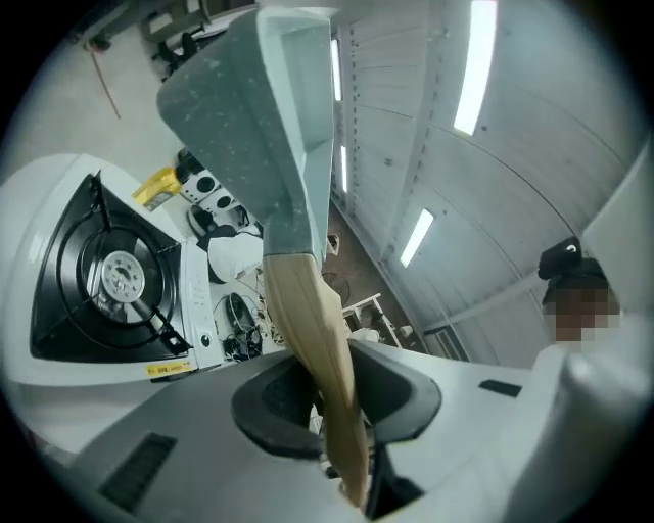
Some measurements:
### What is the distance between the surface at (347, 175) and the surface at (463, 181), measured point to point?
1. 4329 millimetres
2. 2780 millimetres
2

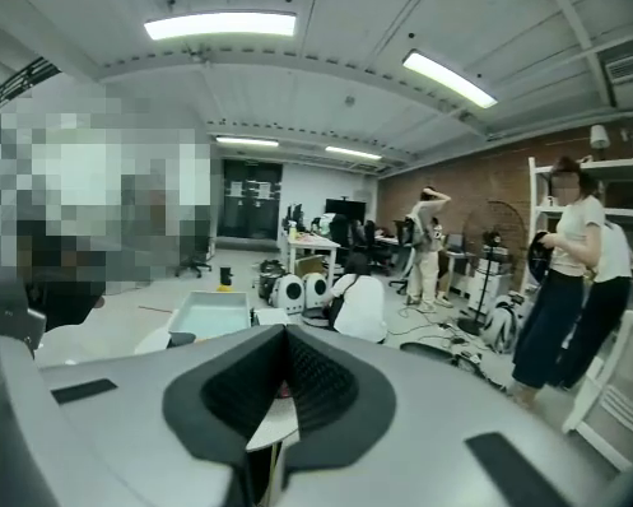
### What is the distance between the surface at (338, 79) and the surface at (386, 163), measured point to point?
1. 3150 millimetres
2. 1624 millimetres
1

